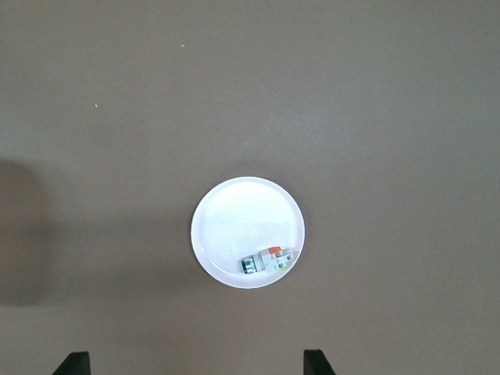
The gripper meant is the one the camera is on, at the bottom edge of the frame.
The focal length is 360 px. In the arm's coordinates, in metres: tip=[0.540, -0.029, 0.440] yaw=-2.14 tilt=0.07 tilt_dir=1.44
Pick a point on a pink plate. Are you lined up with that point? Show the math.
Pink plate: at (233, 220)
Spot straight below the gripper: (228, 223)
Error right in the image ≈ 0.008 m
Error up in the image ≈ 0.005 m
Image right, in the arm's axes = (cos(yaw), sin(yaw)) = (cos(-2.14), sin(-2.14)) = (-0.539, -0.842)
Image up, in the arm's axes = (-sin(yaw), cos(yaw)) = (0.842, -0.539)
Move = error right · image right + error up · image up = 0.008 · (-0.539, -0.842) + 0.005 · (0.842, -0.539) = (0.000, -0.009) m
New position = tip + move = (0.540, -0.029) + (0.000, -0.009) = (0.540, -0.038) m
Length of the move = √(0.000² + (-0.009)²) = 0.009 m
Lined up (within 0.02 m)? 0.009 < 0.02, so yes
